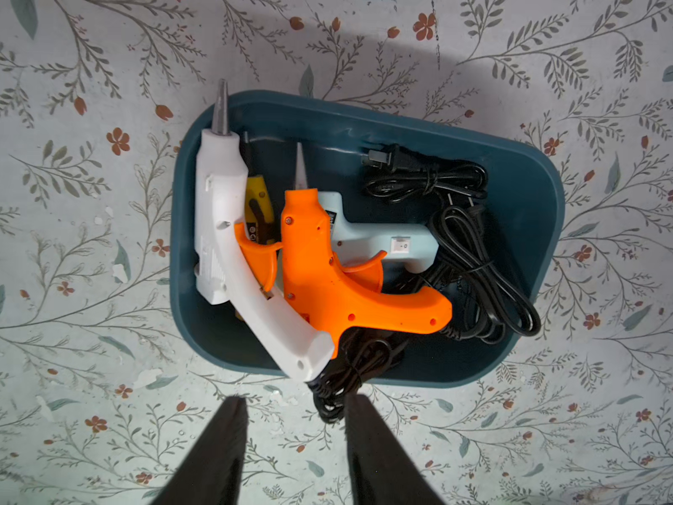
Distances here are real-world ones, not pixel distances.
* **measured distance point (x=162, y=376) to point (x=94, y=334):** 3 inches.
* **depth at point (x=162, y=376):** 10 inches.
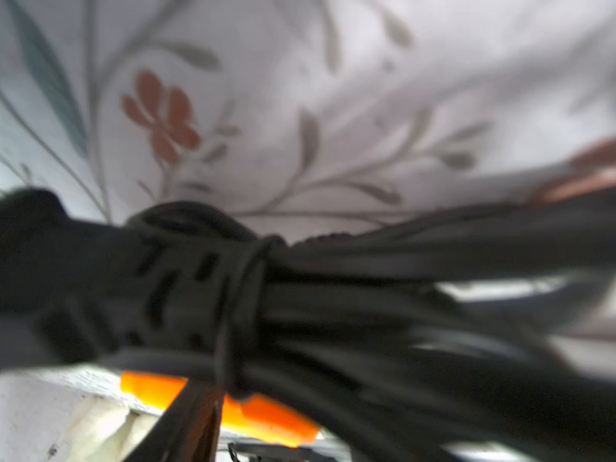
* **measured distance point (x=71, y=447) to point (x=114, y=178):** 18 inches.
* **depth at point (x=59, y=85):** 2 inches.
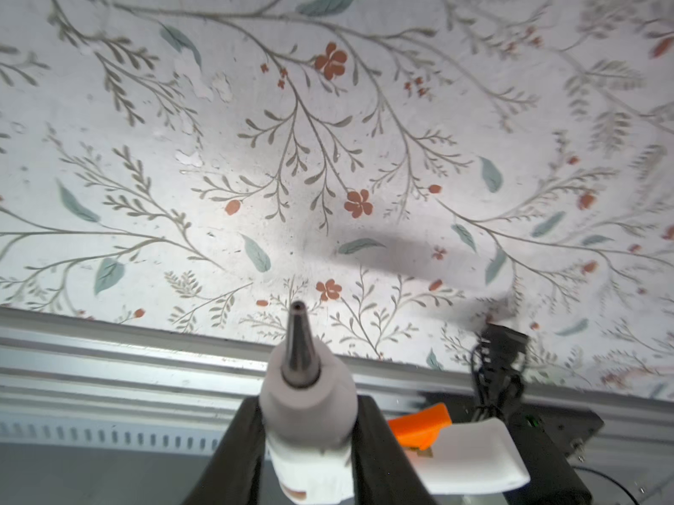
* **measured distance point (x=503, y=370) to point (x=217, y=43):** 11 inches.
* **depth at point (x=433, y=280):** 8 inches.
